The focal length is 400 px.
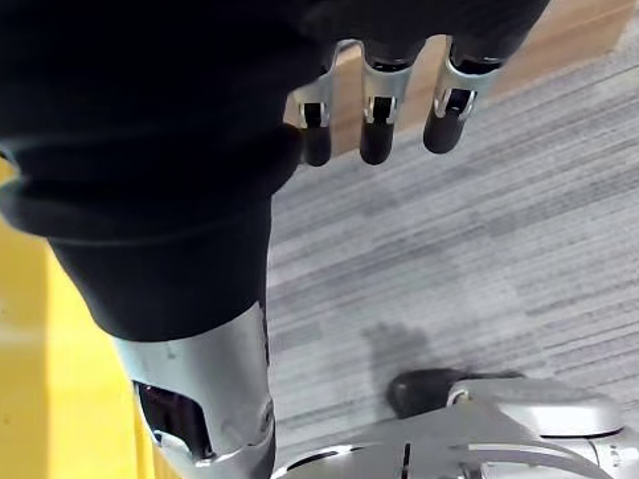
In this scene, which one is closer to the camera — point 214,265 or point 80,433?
point 214,265

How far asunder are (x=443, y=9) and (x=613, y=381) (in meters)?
0.585

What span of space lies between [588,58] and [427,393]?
22.10 inches

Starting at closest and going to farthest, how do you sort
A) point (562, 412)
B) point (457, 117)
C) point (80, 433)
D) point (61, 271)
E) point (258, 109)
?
point (258, 109) → point (457, 117) → point (562, 412) → point (80, 433) → point (61, 271)

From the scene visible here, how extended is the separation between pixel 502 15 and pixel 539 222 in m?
0.576

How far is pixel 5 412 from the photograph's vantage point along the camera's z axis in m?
0.521

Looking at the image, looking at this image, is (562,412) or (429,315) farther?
(429,315)

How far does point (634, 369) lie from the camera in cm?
49.1

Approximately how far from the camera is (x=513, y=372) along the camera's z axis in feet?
1.744

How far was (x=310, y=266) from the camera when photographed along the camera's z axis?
2.216 feet

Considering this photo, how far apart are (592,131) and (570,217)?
13.7cm

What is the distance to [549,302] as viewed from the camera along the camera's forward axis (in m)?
0.543

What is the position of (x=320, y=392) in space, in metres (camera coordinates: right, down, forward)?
(0.002, 0.232, 0.608)

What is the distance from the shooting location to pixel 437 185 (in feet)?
2.115

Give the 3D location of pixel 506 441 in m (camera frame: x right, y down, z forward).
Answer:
(0.053, 0.057, 0.113)

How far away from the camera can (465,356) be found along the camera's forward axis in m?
0.557

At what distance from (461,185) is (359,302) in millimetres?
242

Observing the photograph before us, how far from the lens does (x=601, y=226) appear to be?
550 millimetres

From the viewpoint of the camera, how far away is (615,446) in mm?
221

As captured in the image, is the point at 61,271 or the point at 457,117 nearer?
the point at 457,117

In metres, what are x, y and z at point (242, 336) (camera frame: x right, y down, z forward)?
(-0.012, 0.015, 0.063)

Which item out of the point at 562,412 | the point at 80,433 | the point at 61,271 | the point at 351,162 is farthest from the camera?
the point at 351,162

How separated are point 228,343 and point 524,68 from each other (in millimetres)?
710
